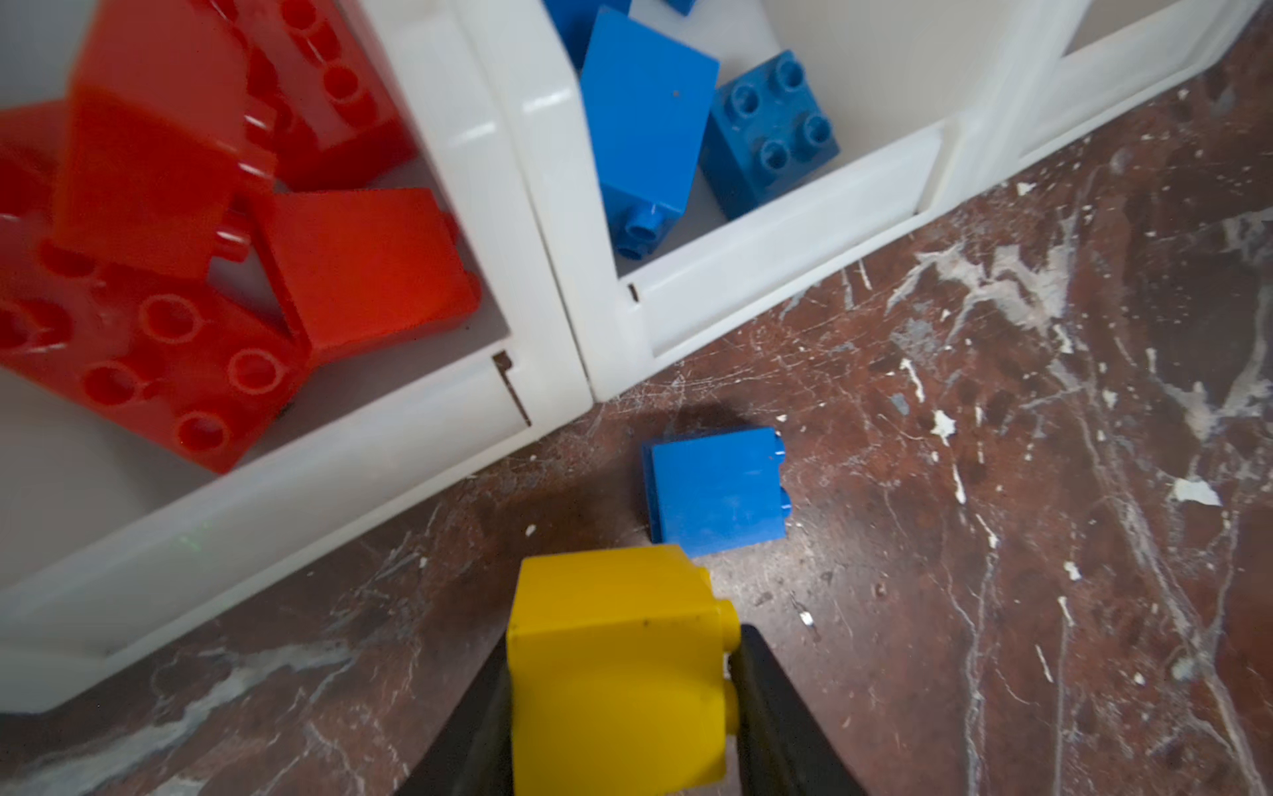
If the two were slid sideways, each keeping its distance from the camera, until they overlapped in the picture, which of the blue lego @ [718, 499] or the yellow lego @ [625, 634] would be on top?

The yellow lego

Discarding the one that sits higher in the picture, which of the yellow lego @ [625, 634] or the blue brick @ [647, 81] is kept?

The yellow lego

